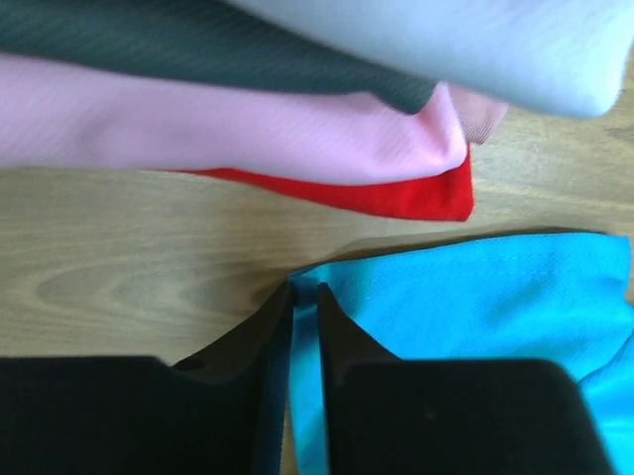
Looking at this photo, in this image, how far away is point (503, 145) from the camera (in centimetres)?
15.2

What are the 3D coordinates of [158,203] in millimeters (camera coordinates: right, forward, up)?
(-57, 137, 14)

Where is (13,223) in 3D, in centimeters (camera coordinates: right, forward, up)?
(-10.5, 13.2, 0.7)

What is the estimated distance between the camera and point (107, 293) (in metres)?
0.143

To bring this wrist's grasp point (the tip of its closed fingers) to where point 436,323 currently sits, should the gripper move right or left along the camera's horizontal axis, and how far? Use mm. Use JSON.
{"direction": "right", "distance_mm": 55}

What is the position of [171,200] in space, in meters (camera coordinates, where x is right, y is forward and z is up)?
(-0.053, 0.138, 0.015)

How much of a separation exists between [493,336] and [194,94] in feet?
0.492

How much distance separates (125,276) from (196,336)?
0.035 m

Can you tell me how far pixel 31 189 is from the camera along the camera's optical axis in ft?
0.425

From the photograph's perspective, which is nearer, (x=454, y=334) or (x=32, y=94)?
(x=32, y=94)

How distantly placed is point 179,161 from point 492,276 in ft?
0.428

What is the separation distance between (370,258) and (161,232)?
0.259 ft

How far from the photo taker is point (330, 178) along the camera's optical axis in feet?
0.320

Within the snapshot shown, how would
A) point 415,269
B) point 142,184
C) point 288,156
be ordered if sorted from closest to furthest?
point 288,156 → point 142,184 → point 415,269

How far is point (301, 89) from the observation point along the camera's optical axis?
3.01 inches

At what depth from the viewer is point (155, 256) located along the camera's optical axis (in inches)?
5.59

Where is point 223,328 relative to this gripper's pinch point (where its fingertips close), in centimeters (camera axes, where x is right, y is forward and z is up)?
(-3.2, 0.4, -1.5)

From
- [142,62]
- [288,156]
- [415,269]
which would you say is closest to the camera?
[142,62]

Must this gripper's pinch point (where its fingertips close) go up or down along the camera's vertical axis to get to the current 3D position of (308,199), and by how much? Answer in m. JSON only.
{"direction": "up", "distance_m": 0.032}

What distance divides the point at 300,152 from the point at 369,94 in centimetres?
2.0

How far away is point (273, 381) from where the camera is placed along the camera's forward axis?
8.0cm

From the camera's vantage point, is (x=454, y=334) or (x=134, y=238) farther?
(x=454, y=334)

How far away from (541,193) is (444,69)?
13.4cm

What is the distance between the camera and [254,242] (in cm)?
14.6

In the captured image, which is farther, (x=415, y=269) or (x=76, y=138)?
(x=415, y=269)

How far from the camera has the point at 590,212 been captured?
0.165 meters

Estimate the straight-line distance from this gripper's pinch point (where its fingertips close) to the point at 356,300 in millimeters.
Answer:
22
